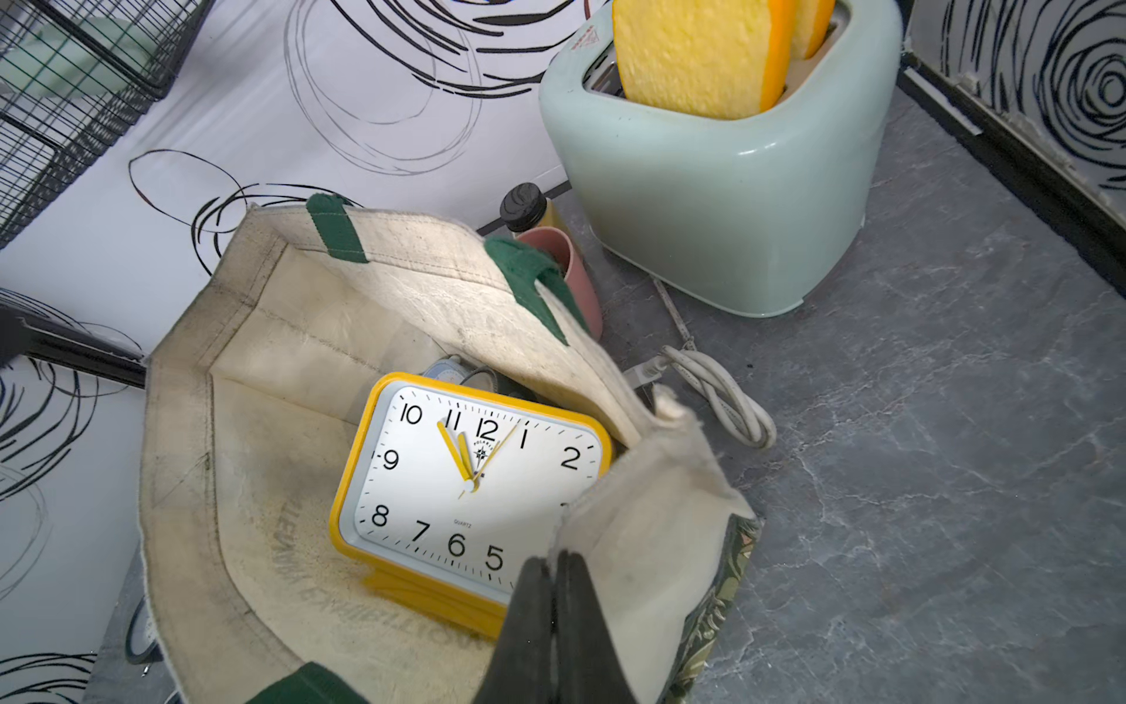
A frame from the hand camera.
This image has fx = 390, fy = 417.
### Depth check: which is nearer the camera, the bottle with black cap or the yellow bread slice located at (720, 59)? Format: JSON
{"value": "yellow bread slice"}

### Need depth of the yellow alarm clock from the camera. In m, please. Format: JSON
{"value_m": 0.220}

